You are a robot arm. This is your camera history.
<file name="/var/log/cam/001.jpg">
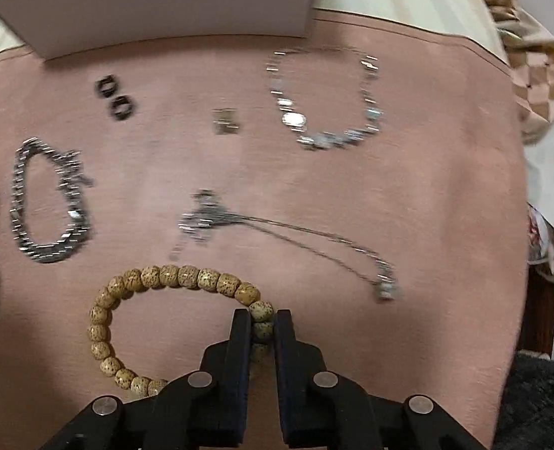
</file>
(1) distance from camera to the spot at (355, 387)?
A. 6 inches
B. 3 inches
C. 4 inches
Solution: B.
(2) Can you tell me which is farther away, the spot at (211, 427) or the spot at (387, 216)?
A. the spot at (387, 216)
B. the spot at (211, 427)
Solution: A.
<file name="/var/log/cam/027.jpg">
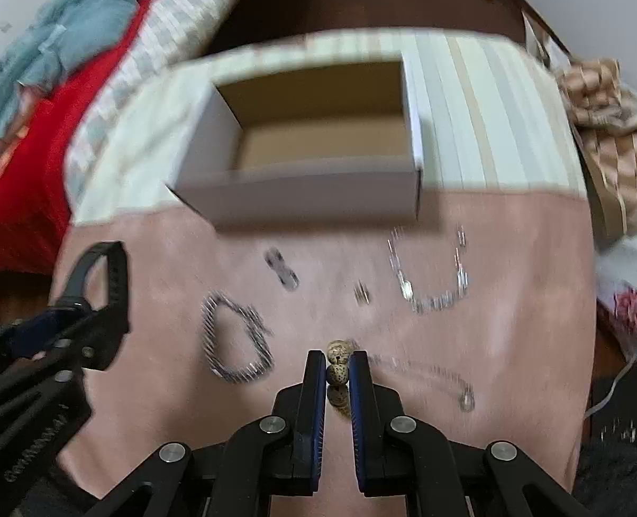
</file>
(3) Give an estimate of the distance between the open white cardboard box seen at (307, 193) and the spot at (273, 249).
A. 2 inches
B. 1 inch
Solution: A.
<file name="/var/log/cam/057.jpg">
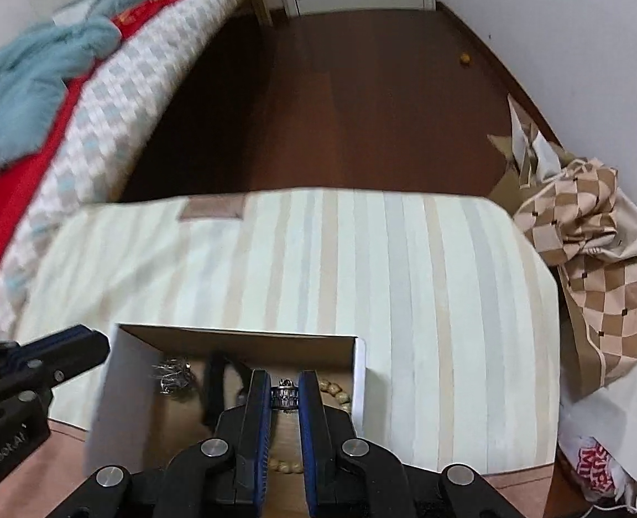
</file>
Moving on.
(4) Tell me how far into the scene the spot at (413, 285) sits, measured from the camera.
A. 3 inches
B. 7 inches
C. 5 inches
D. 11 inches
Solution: D.
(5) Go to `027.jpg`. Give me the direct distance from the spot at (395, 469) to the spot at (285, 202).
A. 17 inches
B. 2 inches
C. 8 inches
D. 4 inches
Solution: C.
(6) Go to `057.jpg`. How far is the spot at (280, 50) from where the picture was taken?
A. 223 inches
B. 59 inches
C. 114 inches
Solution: B.
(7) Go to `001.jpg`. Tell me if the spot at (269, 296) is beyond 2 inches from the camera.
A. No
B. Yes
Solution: B.
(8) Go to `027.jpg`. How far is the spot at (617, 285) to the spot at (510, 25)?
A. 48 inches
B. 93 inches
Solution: A.
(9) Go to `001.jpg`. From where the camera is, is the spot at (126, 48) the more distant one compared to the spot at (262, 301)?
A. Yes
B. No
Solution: A.
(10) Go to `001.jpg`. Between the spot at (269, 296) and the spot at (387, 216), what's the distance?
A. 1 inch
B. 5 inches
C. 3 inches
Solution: C.
